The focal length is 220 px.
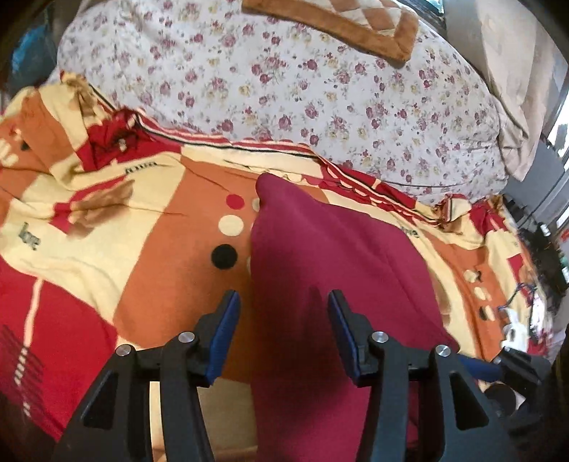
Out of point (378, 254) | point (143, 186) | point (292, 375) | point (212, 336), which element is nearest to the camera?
point (212, 336)

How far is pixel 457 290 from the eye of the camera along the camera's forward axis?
0.308 m

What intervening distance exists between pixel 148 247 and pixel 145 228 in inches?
1.07

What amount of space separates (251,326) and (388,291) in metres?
0.123

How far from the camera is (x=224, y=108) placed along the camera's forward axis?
366 mm

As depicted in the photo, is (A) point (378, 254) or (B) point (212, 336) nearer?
(B) point (212, 336)

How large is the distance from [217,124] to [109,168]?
0.710 feet

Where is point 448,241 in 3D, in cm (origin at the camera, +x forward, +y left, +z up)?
(45.0, -41.6, -2.3)

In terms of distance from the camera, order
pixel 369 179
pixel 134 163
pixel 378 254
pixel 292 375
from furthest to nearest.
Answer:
1. pixel 369 179
2. pixel 134 163
3. pixel 378 254
4. pixel 292 375

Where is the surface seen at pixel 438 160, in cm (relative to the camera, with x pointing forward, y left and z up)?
(47.7, -41.7, 19.5)

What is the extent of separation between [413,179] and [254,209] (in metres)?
0.414

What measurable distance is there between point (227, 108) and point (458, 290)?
0.555 meters

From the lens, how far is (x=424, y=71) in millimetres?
365

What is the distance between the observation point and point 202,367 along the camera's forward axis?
64mm

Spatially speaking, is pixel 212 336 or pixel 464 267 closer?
pixel 212 336

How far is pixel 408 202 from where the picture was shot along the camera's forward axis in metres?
0.477

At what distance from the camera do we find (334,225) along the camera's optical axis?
0.655 feet

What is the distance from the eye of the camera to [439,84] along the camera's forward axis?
380 millimetres

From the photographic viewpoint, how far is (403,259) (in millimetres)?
205

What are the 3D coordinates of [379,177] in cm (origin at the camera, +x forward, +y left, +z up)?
(46.1, -21.6, 12.2)

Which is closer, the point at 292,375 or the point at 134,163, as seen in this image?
the point at 292,375

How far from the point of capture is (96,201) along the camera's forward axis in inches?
8.32

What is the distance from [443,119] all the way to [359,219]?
0.519 meters
